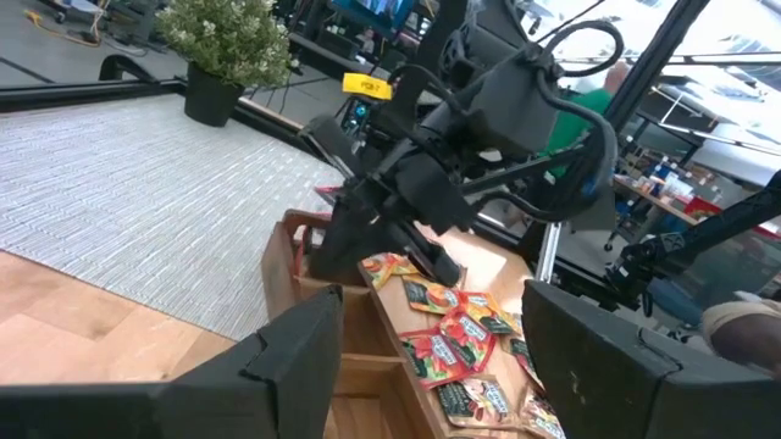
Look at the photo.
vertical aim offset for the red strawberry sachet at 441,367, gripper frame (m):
down: 0.19
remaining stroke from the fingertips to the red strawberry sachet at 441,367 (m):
0.20
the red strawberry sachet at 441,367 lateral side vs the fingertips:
right
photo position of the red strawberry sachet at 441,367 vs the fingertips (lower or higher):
lower
